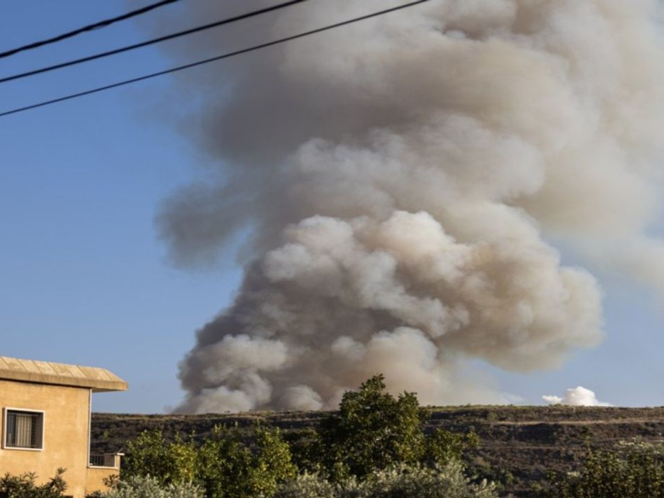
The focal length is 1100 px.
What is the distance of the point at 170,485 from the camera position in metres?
34.5

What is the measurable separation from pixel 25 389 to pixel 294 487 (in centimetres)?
948

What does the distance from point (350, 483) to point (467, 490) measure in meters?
4.28

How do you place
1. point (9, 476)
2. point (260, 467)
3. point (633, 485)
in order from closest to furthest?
point (9, 476)
point (633, 485)
point (260, 467)

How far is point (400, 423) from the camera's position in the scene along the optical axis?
156ft

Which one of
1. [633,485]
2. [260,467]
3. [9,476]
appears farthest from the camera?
[260,467]

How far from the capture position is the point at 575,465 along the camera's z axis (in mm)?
77068

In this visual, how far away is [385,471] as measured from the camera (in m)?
35.4

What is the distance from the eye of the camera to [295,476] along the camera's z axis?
4423 centimetres

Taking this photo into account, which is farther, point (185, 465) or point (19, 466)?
point (185, 465)

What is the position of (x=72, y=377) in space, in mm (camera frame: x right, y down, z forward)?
(-7631, 3789, 32174)

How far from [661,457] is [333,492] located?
1141 cm

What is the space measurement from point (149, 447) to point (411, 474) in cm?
1307

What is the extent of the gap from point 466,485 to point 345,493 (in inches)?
170

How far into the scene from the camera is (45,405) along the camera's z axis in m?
31.5

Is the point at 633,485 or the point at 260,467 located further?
the point at 260,467

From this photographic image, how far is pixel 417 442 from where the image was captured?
4734cm

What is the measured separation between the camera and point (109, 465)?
34.7m

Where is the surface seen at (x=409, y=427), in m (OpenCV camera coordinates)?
(3.37, 7.71, 47.62)

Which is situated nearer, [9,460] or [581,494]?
[9,460]

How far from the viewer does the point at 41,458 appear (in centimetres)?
3107

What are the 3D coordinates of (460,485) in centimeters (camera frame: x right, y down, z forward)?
(363, 669, 3118)

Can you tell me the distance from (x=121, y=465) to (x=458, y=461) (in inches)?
601
